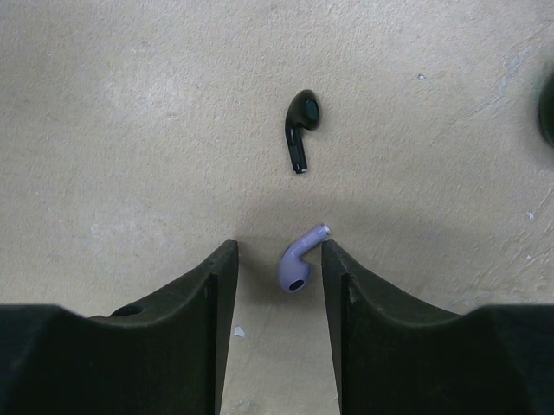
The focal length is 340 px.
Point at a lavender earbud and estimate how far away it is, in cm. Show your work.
Location: (295, 271)
Edge pixels: (284, 290), (314, 227)
Span in pixels = sqrt((314 - 284)**2 + (290 - 227)**2) = 70 px
True span ~ 3.2 cm
Distance from the camera = focal length * true span / span in pixels = 340 * 3.2 / 70 = 15.5 cm
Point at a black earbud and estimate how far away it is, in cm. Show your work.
Location: (303, 114)
Edge pixels: (293, 166), (308, 90)
Span in pixels = sqrt((308 - 293)**2 + (166 - 90)**2) = 77 px
True span ~ 3.0 cm
Distance from the camera = focal length * true span / span in pixels = 340 * 3.0 / 77 = 13.2 cm
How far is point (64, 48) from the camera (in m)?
0.132
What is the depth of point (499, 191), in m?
0.148
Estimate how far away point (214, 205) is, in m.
0.149
